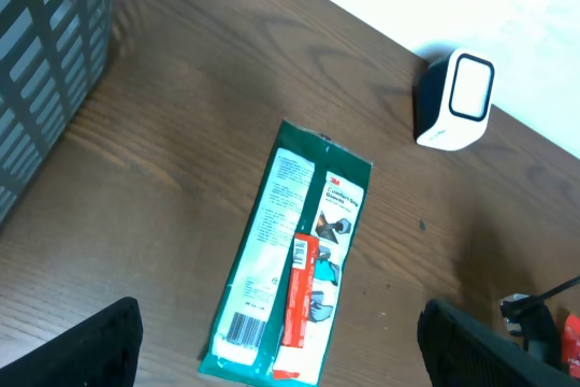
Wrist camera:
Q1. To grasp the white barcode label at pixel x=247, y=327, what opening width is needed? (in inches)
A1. about 1.4 in

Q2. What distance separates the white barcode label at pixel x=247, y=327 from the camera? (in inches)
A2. about 14.5 in

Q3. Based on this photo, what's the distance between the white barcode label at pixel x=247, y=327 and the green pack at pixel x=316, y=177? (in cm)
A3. about 19.1 cm

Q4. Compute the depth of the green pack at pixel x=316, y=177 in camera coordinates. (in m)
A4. about 0.435 m

